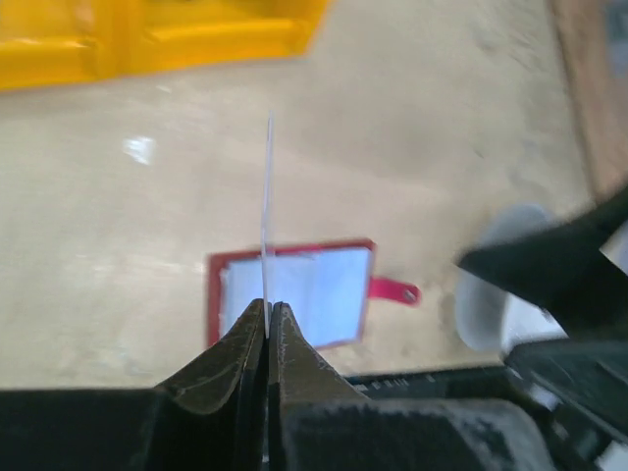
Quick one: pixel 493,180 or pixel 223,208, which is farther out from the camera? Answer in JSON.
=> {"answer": "pixel 493,180"}
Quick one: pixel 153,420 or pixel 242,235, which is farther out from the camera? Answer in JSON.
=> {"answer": "pixel 242,235"}
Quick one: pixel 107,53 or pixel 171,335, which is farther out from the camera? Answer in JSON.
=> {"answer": "pixel 171,335"}
